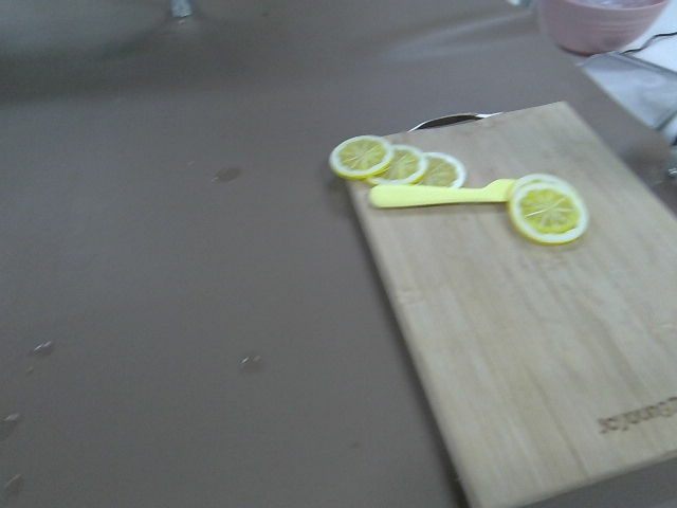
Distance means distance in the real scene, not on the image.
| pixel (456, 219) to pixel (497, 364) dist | 12.9 centimeters. |
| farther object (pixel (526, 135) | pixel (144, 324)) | Pixel (526, 135). |
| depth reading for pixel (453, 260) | 37.2 centimeters. |
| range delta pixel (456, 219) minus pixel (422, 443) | 9.7 centimeters. |
